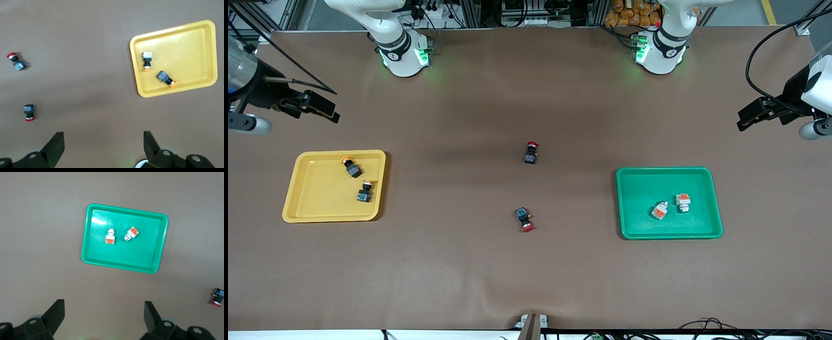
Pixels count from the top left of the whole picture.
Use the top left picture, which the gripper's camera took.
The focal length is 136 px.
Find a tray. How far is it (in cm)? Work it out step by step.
Position in the image: (189, 42)
Edges: (133, 66), (216, 51)
Apparent size = sqrt((216 - 133)^2 + (66 - 51)^2) = 84 px
Actual size: about 34.0 cm
Depth = focal length * actual size / apparent size = 136 * 34.0 / 84 = 55.0 cm
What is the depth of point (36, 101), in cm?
66.1
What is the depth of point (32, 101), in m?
0.663
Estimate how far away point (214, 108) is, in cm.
61.7
